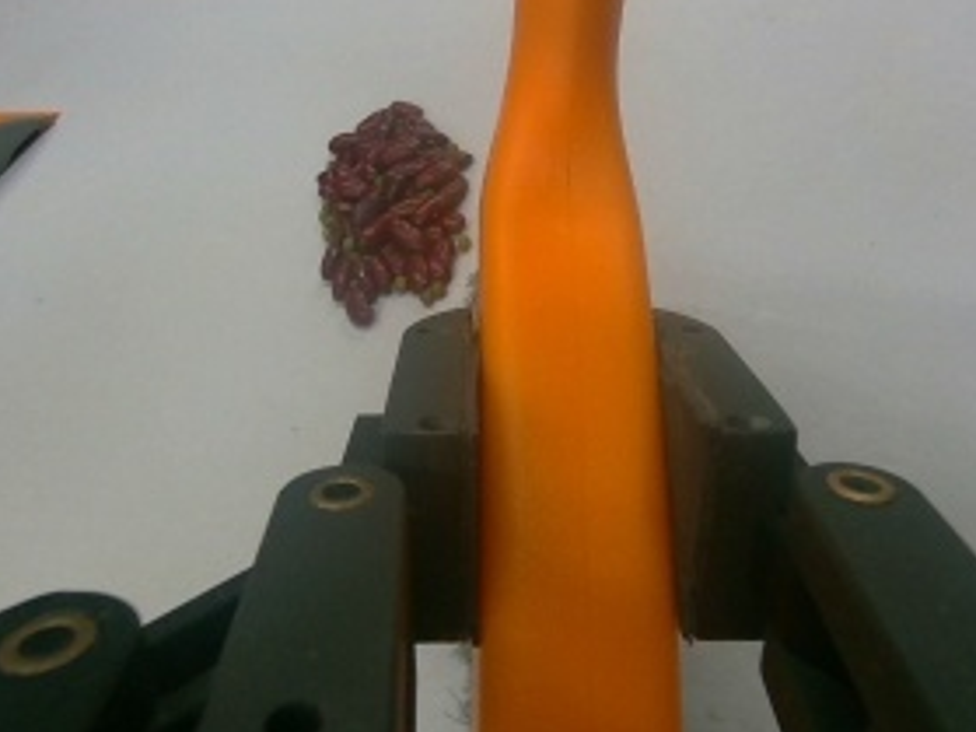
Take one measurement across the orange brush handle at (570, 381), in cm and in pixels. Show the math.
Real size ≈ 2.1 cm
Endpoints: (481, 381), (655, 381)
Size in pixels = 655 − 481 = 174 px
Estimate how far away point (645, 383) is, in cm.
8.9
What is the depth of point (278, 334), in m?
0.25
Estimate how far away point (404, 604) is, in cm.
6.2
